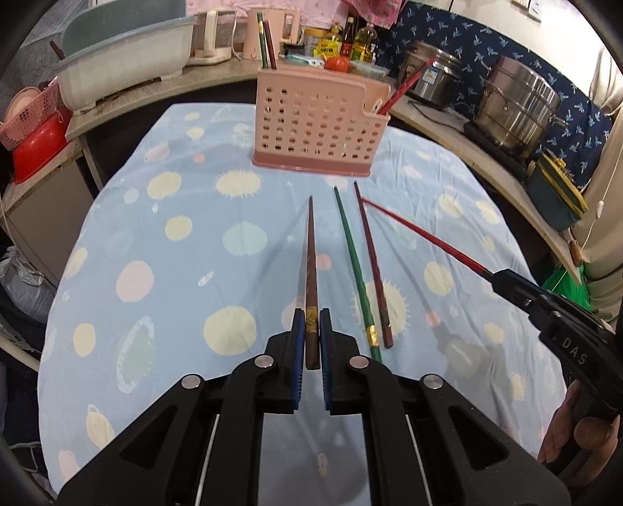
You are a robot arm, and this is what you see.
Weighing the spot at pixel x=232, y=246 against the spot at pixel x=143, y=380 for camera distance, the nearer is the spot at pixel x=143, y=380.
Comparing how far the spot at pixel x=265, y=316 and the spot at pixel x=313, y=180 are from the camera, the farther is the spot at pixel x=313, y=180.
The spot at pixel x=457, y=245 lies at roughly 307 mm from the camera.
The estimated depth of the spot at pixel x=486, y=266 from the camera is 294 mm.
